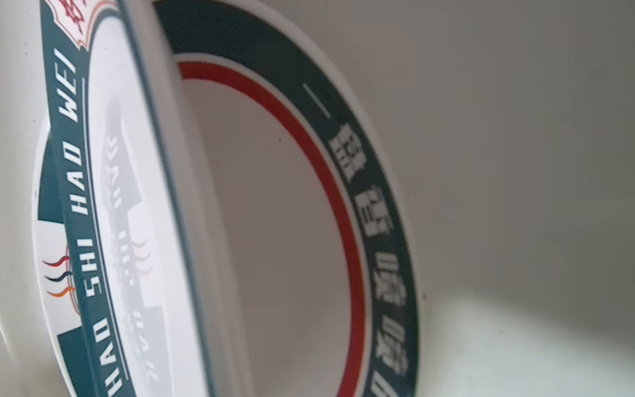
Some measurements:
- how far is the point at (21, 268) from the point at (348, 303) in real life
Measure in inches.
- 7 inches
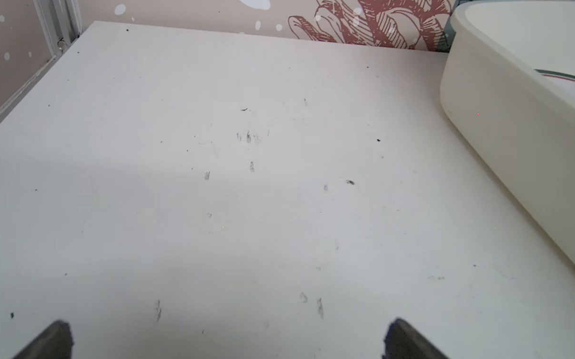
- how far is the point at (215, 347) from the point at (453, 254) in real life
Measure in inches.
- 7 inches
